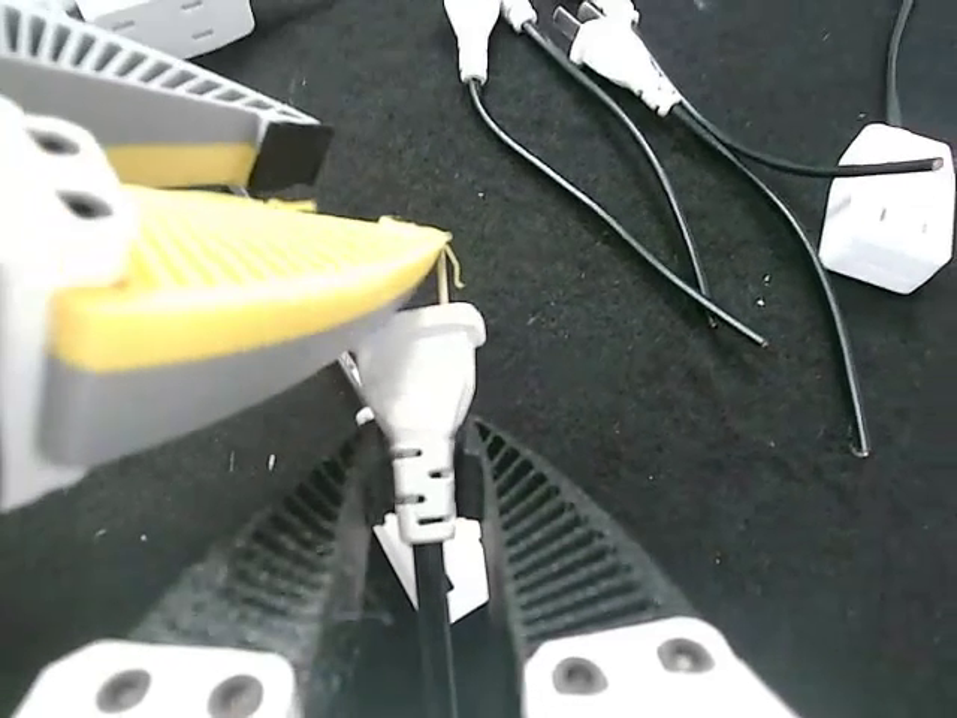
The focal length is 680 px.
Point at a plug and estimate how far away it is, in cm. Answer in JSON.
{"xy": [888, 225], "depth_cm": 19.5}
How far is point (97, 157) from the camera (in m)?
0.068
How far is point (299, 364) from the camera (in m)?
0.084
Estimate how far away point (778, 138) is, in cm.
23.1
